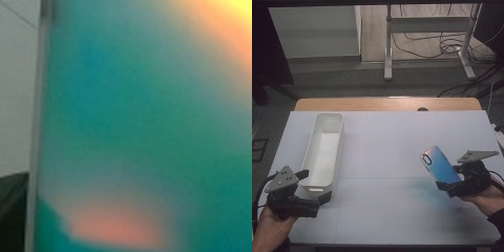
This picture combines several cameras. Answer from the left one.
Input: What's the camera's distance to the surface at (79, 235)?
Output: 81 mm.
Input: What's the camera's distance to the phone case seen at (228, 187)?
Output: 80 mm.
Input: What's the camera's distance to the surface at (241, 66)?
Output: 84 mm.
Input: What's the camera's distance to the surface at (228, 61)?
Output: 84 mm.
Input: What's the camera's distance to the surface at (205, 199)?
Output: 80 mm.
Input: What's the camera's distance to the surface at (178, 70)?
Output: 86 mm.
